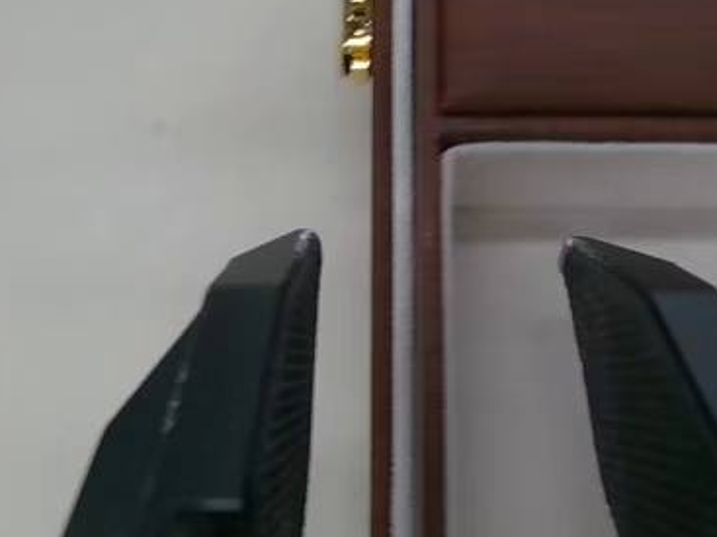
The distance from the camera to the spot at pixel (665,215) is 12 centimeters.
The spot at pixel (436,155) sits 11 centimeters from the camera.
Looking through the camera, the spot at pixel (483,268) is about 12 centimeters away.
In camera coordinates, the spot at pixel (575,317) has a depth of 10 centimeters.
